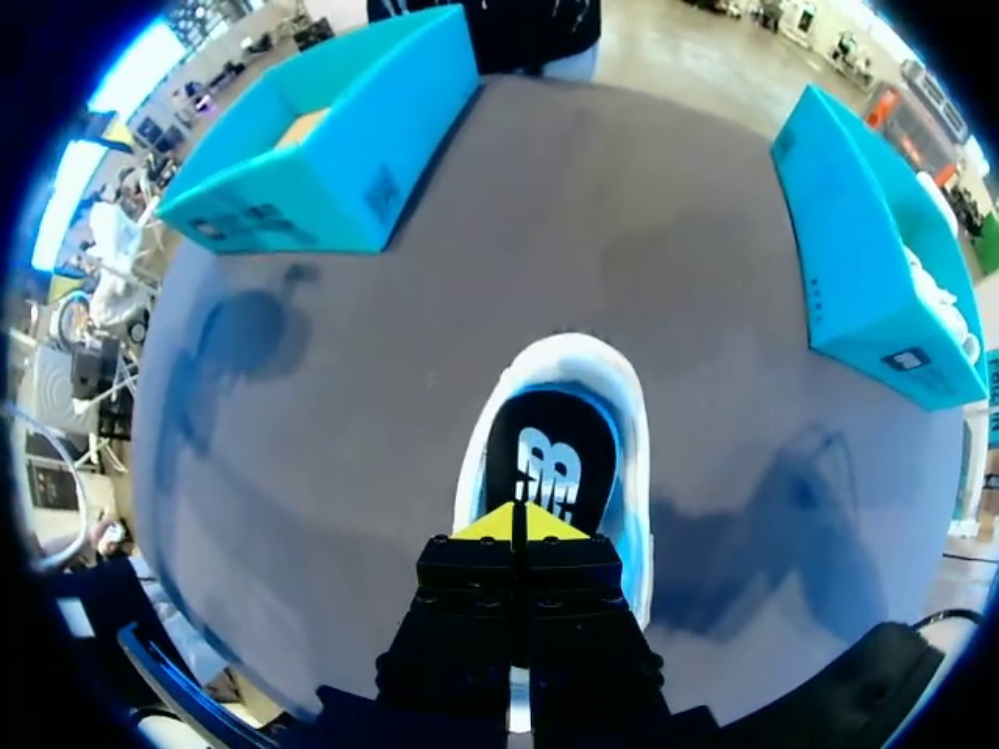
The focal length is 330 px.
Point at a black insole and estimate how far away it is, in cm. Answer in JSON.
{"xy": [550, 448], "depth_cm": 13.7}
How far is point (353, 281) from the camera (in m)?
0.262
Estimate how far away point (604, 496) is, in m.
0.135
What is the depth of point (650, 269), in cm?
24.2
